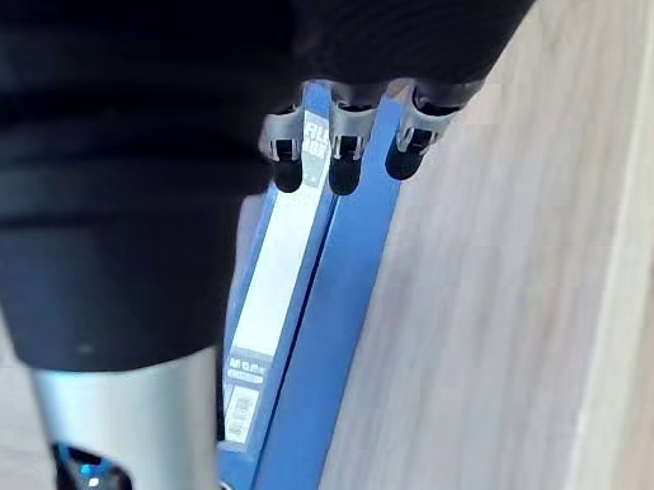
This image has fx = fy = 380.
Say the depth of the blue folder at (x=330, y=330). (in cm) approx. 24.0 centimetres
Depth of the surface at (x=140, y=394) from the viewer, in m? approx. 0.064 metres
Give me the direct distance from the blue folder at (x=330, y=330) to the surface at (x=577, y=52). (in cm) approx. 18.1 centimetres
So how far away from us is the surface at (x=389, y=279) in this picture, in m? approx. 0.250 metres
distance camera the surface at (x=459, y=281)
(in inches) approx. 7.8 inches
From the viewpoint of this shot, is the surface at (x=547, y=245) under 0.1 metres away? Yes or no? no
